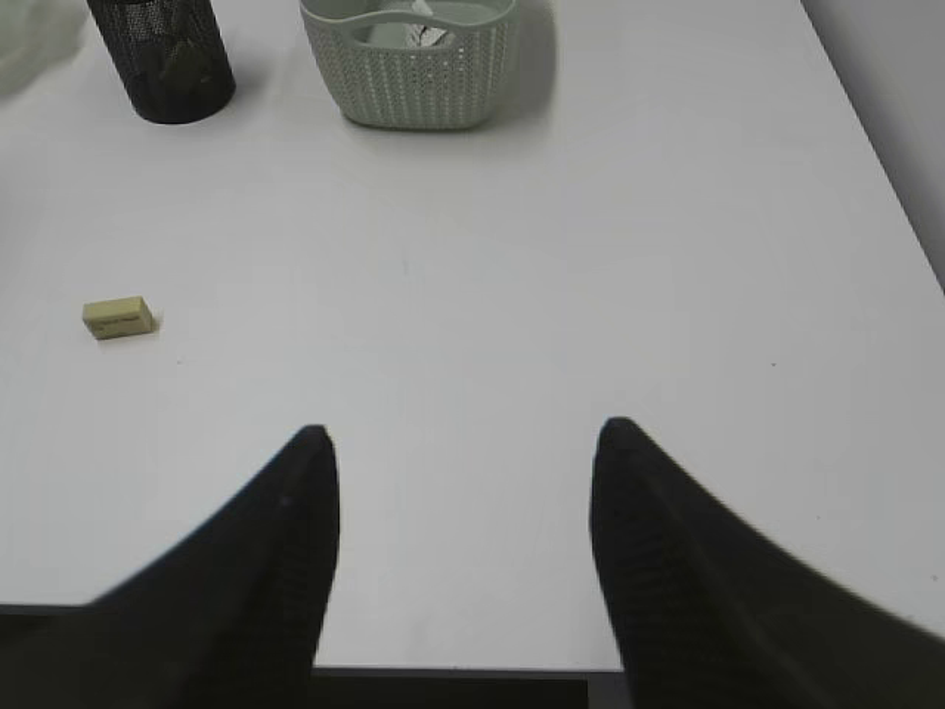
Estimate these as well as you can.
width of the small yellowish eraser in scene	21 mm.
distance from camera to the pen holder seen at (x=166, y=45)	499 mm.
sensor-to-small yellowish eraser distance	405 mm.
